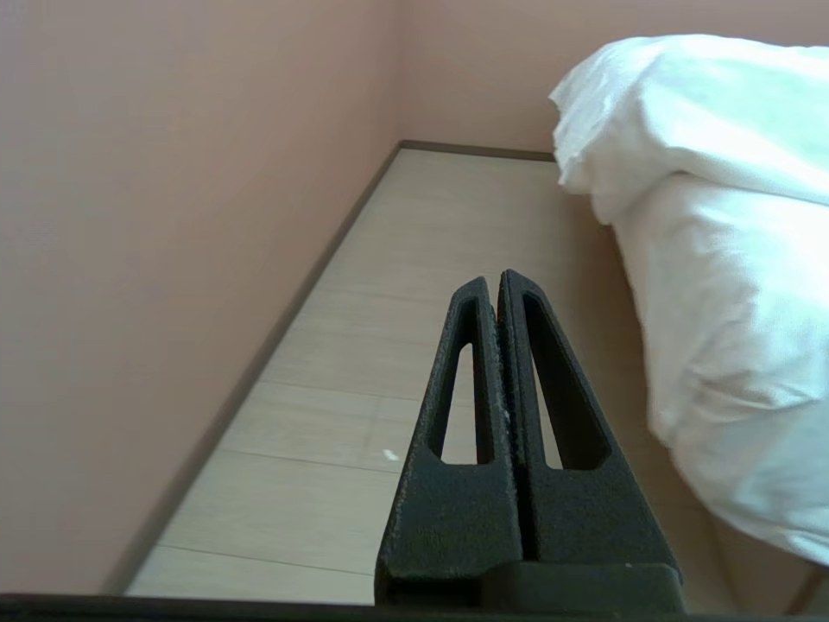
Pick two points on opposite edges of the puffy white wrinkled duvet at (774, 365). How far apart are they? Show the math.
Real size ≈ 57.2 cm
Edge pixels: (774, 47), (774, 542)
Size in the image = 542 - 47 = 495 px
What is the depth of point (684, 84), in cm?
71.7
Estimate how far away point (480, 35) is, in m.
2.320
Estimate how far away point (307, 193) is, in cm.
137.3
